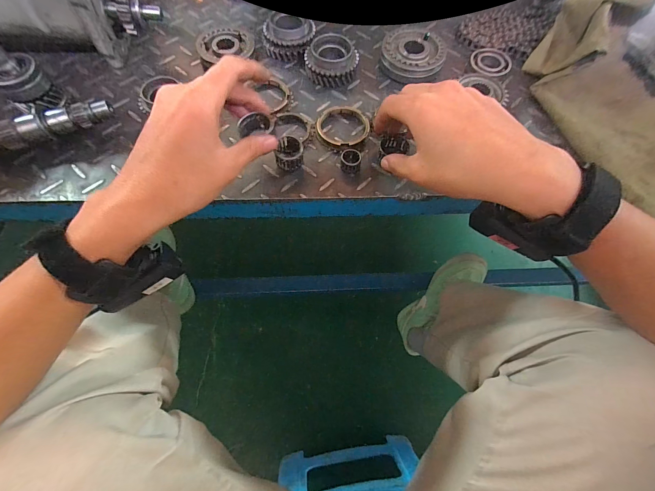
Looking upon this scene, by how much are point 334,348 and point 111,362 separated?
0.72m

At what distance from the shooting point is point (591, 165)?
7.88 inches

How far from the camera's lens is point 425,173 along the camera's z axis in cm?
24.4

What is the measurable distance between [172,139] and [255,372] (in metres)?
0.81

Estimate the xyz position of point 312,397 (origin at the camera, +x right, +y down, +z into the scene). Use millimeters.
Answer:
(-45, 452, 879)

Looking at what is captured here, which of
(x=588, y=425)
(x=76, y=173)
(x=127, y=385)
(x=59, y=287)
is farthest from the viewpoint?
(x=76, y=173)

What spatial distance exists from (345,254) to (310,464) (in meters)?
0.58

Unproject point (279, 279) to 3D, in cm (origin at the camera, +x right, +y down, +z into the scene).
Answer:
(-15.9, 11.3, 98.2)

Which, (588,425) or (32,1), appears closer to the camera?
(588,425)

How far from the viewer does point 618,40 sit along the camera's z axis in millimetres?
372

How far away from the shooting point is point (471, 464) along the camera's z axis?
12.56 inches

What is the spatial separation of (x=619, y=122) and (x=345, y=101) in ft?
1.03

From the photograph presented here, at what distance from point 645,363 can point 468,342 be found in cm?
19.8

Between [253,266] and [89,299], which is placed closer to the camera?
[89,299]

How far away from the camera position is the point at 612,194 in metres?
0.19

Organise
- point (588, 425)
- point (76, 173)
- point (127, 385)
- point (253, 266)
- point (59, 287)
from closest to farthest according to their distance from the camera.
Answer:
point (59, 287) → point (588, 425) → point (127, 385) → point (76, 173) → point (253, 266)

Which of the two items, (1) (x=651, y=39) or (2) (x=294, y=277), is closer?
(1) (x=651, y=39)

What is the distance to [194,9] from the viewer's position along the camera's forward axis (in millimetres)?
414

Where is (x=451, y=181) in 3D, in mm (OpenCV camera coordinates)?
(97, -50, 231)

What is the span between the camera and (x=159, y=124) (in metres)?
0.21

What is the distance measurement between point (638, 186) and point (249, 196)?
390 millimetres

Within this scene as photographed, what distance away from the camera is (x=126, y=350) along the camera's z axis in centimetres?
30.6

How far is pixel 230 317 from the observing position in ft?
2.99
